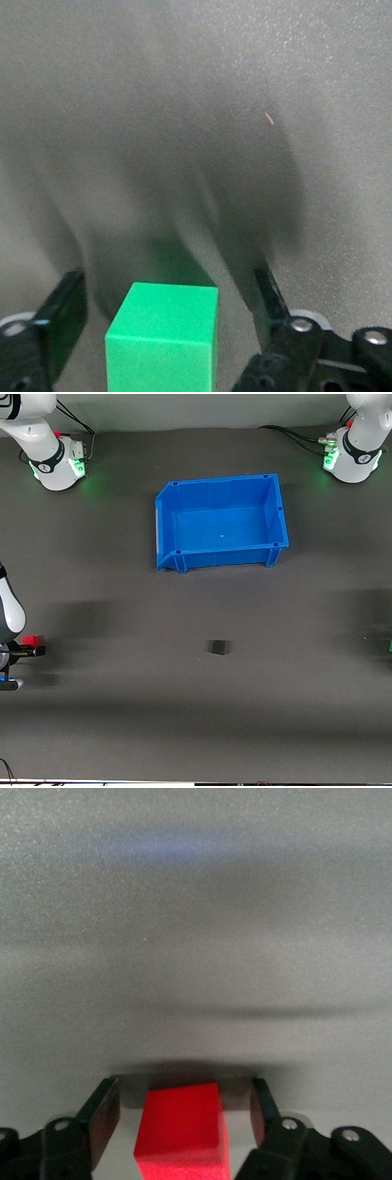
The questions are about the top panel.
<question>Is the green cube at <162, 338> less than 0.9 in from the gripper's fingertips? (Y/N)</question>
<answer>N.</answer>
